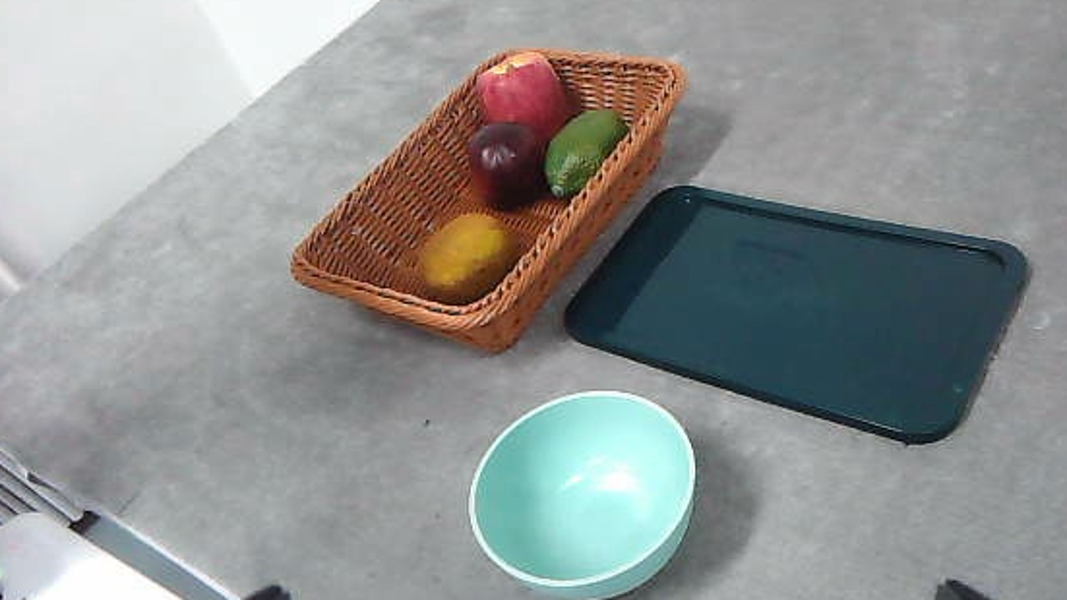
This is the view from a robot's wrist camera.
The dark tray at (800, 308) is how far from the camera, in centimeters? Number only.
56.4
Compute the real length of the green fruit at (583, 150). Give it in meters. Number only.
0.075
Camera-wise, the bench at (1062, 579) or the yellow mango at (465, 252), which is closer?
bench
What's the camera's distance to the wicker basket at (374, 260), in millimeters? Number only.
672
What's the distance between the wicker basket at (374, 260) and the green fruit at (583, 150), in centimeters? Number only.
18.1
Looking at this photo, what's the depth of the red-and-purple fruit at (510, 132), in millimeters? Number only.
654
